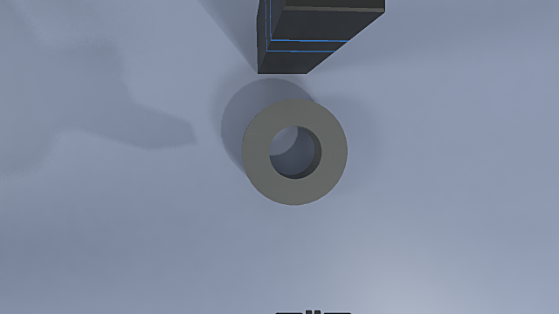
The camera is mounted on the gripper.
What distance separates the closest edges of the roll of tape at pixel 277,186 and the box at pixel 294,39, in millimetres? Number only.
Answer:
17
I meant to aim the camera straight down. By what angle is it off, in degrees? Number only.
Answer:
9
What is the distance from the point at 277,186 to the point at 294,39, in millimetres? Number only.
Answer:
94
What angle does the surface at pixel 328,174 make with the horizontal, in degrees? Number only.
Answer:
0
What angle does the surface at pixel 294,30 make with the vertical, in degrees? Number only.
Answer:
0
